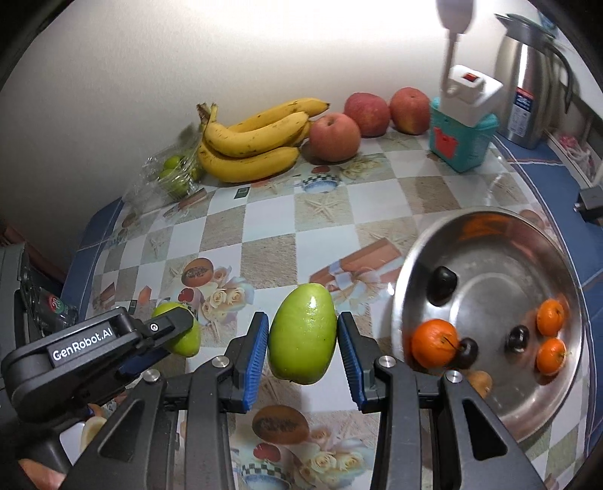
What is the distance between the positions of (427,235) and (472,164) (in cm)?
16.7

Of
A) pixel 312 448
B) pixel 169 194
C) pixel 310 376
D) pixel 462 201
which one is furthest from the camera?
pixel 169 194

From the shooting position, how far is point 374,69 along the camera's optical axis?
283 mm

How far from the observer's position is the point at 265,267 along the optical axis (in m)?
0.248

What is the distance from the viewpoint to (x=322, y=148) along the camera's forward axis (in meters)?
0.278

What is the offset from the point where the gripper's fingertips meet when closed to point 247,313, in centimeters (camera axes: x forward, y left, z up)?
(9.9, 5.5, -1.9)

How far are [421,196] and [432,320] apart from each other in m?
0.153

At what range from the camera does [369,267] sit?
21.7 cm

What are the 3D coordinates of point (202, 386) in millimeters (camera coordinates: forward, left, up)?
(63, 32, -42)

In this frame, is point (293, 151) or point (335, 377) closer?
point (335, 377)

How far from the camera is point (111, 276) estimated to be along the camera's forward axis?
1.065 feet

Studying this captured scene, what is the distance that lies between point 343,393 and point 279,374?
96 millimetres

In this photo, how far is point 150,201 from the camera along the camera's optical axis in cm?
38.2

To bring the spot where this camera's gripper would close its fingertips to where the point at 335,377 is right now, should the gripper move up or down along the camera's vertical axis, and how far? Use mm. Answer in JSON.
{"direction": "down", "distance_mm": 65}

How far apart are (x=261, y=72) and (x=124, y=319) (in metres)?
0.409

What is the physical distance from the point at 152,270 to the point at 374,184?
334 millimetres

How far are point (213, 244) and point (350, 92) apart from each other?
13.47 inches

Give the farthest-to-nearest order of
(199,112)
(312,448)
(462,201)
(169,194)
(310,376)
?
(169,194) → (199,112) → (462,201) → (312,448) → (310,376)

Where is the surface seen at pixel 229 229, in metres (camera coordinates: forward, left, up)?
(0.287, 0.092, 0.039)

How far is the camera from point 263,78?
0.305 metres

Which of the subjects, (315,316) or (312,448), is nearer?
(315,316)

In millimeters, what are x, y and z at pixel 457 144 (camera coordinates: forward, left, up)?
(213, -196, 143)

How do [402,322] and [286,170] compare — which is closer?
[402,322]

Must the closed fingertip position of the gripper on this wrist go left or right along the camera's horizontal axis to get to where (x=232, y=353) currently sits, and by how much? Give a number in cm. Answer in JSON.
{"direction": "left", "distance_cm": 2.8}

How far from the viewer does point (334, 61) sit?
279 millimetres

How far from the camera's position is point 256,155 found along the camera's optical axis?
30.3 cm

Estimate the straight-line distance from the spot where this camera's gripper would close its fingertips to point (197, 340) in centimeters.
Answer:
8.6
